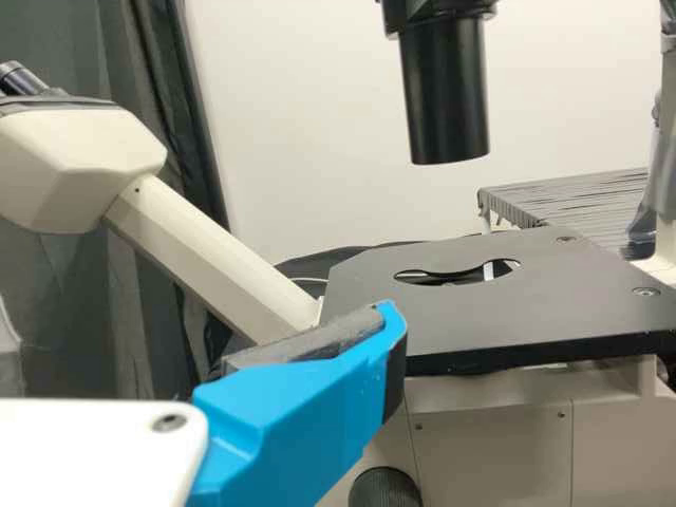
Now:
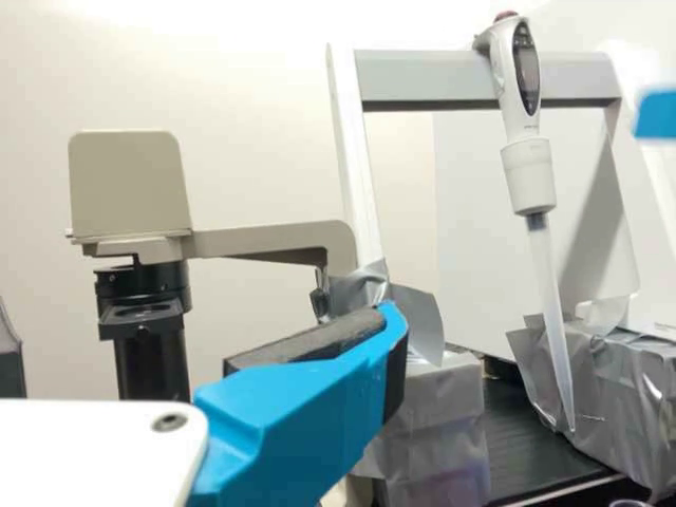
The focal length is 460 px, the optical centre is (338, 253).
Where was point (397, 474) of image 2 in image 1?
out of view
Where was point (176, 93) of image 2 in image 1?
out of view
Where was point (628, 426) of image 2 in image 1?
out of view
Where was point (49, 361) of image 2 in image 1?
[271, 202]
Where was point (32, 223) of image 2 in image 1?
[242, 67]
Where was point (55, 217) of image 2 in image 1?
[261, 58]
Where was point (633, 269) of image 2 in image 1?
out of view
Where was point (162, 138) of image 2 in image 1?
out of view
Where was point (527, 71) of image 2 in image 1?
out of view
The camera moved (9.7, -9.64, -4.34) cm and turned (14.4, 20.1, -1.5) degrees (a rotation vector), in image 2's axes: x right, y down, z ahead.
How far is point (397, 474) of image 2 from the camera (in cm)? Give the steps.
Same point in image 1: out of view, so can't triangulate
Estimated depth ≈ 34.2 cm
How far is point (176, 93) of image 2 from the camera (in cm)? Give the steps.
Same point in image 1: out of view, so can't triangulate
Estimated depth ≈ 100.3 cm
